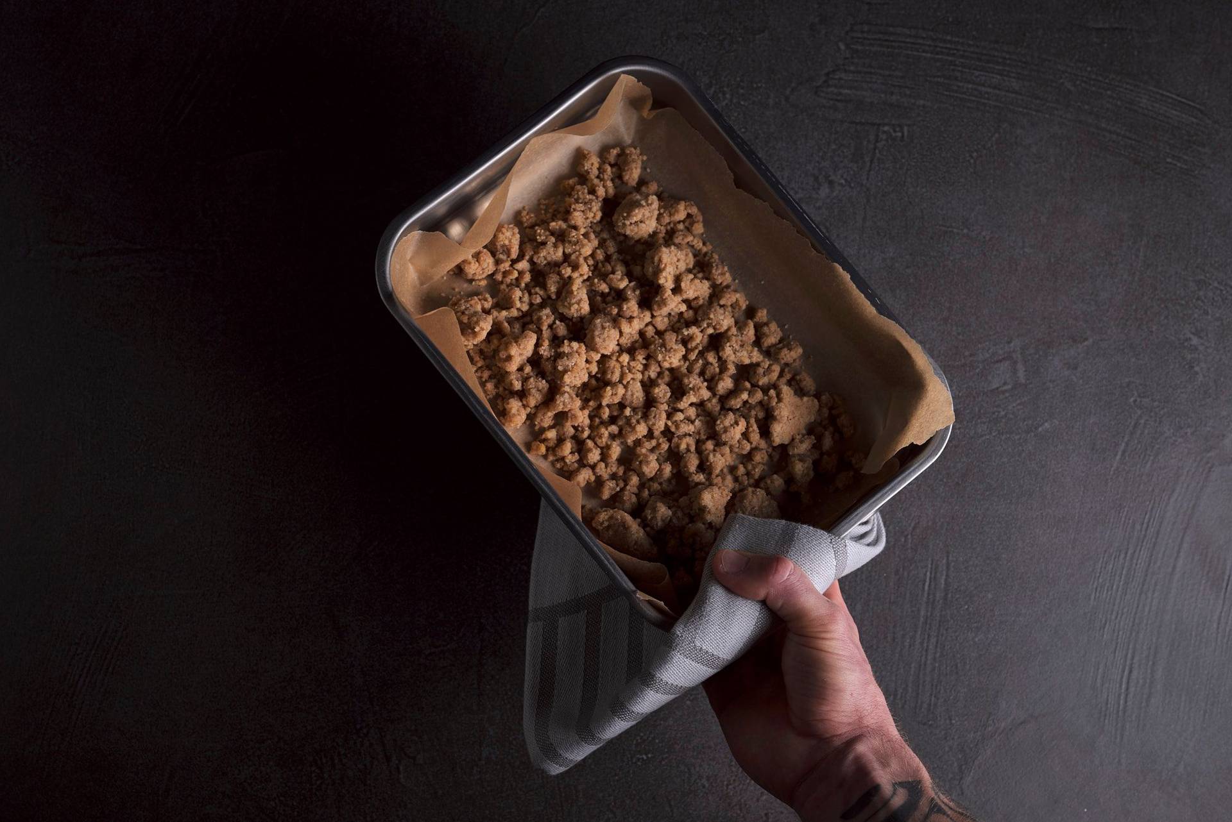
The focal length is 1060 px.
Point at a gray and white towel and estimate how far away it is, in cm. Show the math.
Location: (638, 654)
Endpoints: (525, 690), (880, 518)
Apparent size = √((880 - 525)² + (690 - 518)²) = 394 px
True size ≈ 20.5 cm
Distance = focal length · true size / apparent size = 1060 · 20.5 / 394 = 55.2 cm
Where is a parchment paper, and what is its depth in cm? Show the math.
Location: (755, 267)
Endpoints: (494, 193), (953, 410)
Apparent size = √((953 - 494)² + (410 - 193)²) = 508 px
True size ≈ 26.3 cm
Distance = focal length · true size / apparent size = 1060 · 26.3 / 508 = 54.9 cm
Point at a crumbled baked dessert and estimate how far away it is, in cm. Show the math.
Location: (646, 367)
Endpoints: (520, 212), (768, 515)
Apparent size = √((768 - 520)² + (515 - 212)²) = 392 px
True size ≈ 20.2 cm
Distance = focal length · true size / apparent size = 1060 · 20.2 / 392 = 54.6 cm
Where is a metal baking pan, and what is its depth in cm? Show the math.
Location: (494, 170)
Endpoints: (499, 145), (874, 510)
Apparent size = √((874 - 499)² + (510 - 145)²) = 523 px
True size ≈ 26.2 cm
Distance = focal length · true size / apparent size = 1060 · 26.2 / 523 = 53.1 cm
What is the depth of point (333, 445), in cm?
62.6
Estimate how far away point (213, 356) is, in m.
0.627
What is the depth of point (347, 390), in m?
0.625
